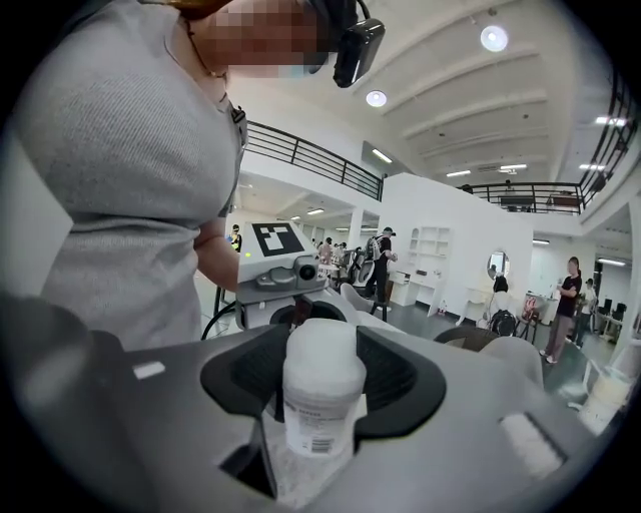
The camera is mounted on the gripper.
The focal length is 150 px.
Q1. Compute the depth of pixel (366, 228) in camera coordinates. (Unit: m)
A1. 6.73 m.

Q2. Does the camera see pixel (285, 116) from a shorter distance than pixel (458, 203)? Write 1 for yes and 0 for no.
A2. 0

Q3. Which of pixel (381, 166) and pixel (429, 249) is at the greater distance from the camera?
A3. Pixel (381, 166).

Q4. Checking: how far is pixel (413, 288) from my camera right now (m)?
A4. 3.07 m.

